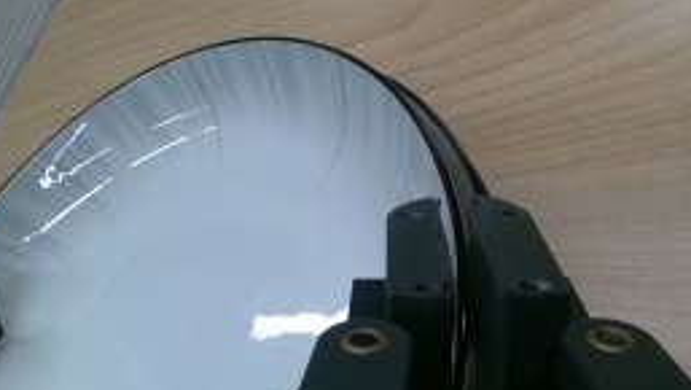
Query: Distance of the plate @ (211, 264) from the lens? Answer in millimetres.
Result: 186 mm
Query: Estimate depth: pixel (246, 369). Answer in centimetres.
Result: 16.7 cm
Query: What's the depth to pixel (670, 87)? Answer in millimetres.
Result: 155 mm
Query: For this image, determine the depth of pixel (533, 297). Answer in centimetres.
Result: 7.1 cm
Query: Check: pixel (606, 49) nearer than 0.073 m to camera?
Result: no
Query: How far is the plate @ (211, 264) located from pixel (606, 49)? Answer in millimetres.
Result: 138 mm
